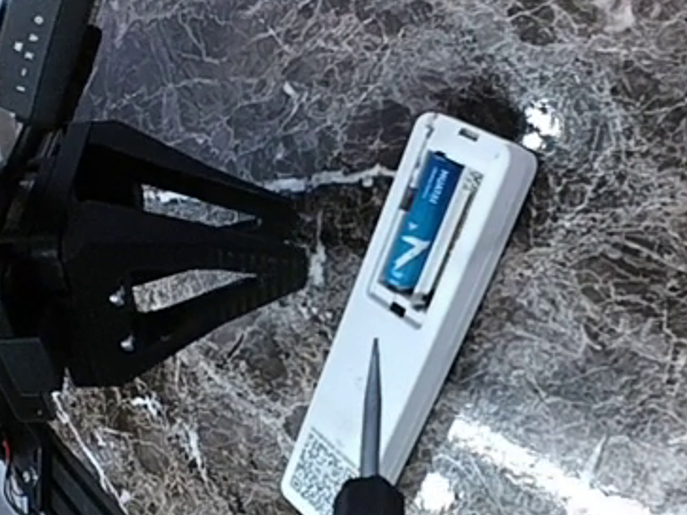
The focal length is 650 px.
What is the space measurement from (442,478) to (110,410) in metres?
0.234

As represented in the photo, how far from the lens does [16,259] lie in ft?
0.546

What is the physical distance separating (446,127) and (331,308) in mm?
88

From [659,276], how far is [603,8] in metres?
0.081

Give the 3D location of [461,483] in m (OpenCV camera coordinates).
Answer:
(0.039, 0.075, 0.204)

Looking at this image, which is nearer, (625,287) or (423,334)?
(625,287)

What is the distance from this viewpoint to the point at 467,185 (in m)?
0.184

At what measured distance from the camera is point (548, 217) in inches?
7.32

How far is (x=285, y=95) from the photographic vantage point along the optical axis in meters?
0.261

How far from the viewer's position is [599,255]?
17.5cm

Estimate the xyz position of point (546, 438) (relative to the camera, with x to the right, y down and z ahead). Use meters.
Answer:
(0.062, 0.054, 0.185)

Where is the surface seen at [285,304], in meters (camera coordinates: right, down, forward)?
(-0.023, 0.019, 0.261)

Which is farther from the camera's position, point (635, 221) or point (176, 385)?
point (176, 385)

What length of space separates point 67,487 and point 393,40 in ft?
1.236

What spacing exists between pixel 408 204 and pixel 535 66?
0.192ft

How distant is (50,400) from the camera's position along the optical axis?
18.9cm

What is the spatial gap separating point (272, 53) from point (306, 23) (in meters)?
0.022

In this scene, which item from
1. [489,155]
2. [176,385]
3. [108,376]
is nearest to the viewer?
[489,155]

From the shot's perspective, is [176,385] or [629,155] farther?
[176,385]

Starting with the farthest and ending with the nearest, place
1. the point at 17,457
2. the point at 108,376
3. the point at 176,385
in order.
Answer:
the point at 17,457, the point at 176,385, the point at 108,376

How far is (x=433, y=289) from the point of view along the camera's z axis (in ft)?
0.633

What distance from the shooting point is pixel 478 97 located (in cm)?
20.2

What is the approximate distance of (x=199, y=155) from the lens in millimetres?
302
